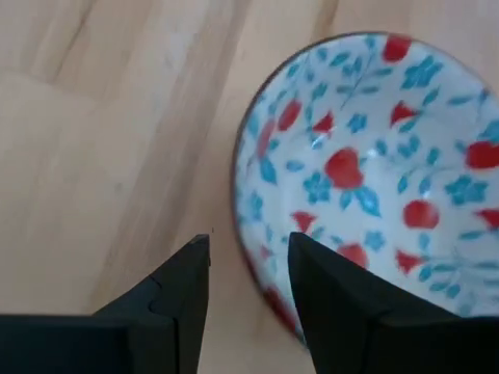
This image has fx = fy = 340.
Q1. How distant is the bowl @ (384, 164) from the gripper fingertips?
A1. 80 mm away.

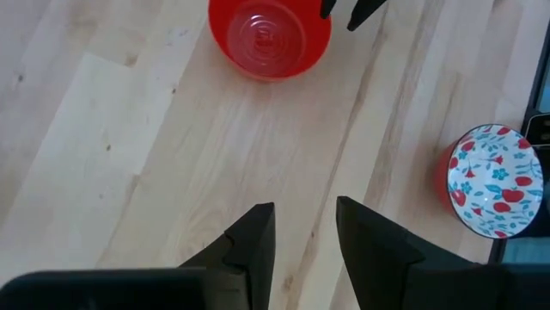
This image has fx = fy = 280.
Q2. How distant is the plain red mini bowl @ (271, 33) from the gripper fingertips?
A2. 250 mm away.

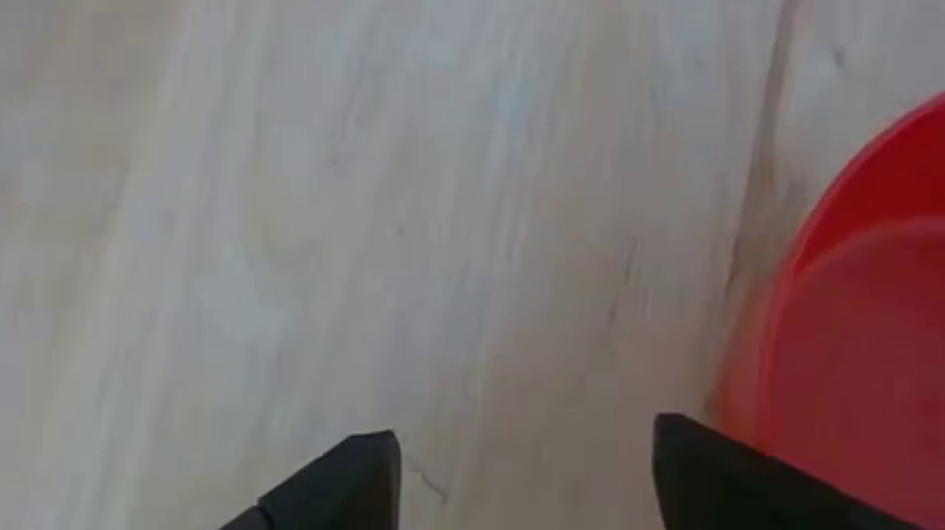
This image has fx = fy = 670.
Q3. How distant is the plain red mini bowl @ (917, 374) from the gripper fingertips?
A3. 91 mm away.

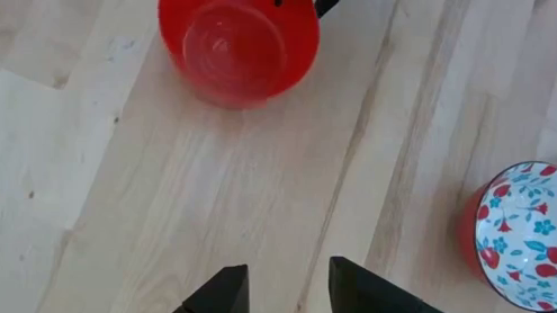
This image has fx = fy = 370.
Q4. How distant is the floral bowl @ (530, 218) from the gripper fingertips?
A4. 329 mm away.

